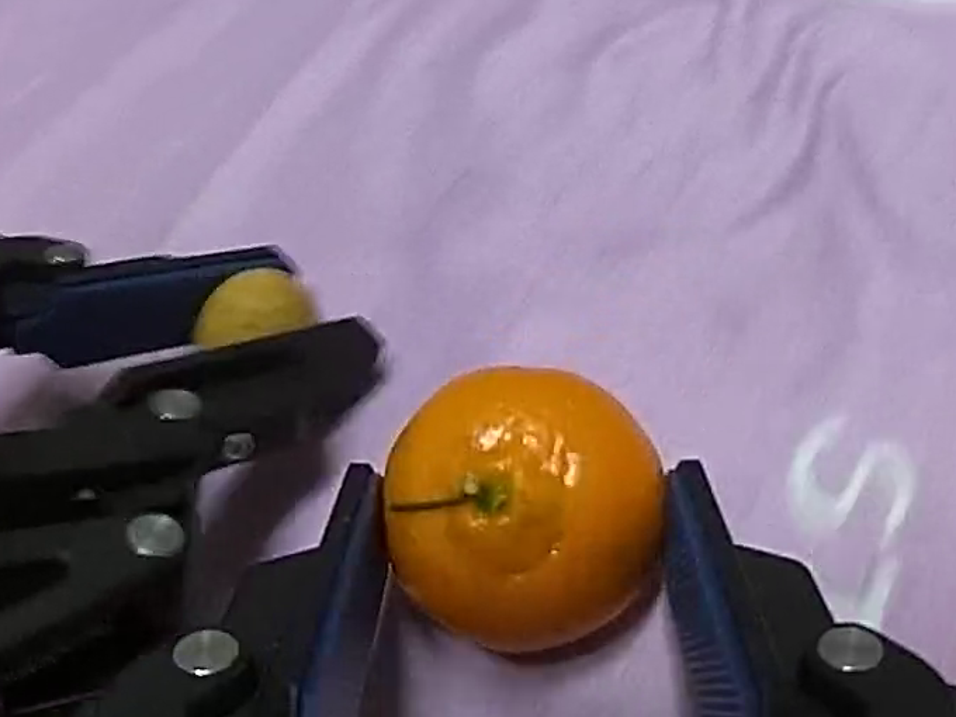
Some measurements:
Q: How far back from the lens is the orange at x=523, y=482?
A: 108 mm
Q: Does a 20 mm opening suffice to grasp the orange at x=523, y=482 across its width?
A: no
